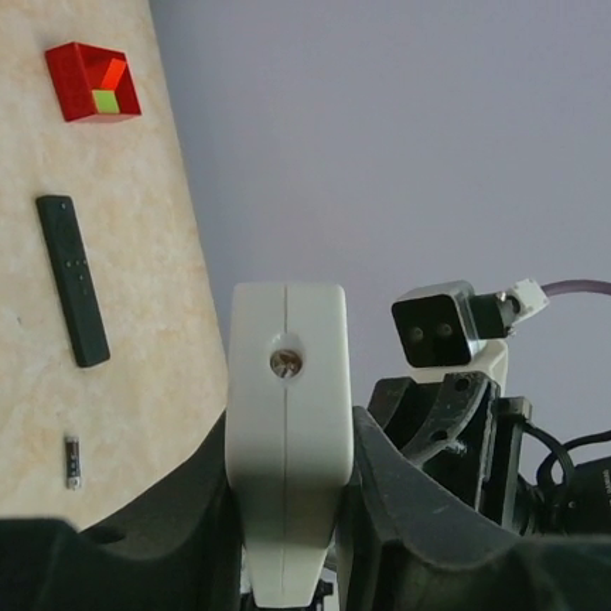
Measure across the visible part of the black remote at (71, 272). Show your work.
Real size: about 14.8 cm
Edges: (52, 196), (94, 363)
Size in the image = sqrt((94 - 52)^2 + (363 - 196)^2) = 172 px
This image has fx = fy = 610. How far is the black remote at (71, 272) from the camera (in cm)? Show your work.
Depth = focal length * real size / size in the image = 610 * 14.8 / 172 = 52.5 cm
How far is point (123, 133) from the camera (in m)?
0.67
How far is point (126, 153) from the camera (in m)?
0.67
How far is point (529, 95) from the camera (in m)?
0.74
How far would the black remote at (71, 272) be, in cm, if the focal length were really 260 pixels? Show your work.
Depth = focal length * real size / size in the image = 260 * 14.8 / 172 = 22.4 cm
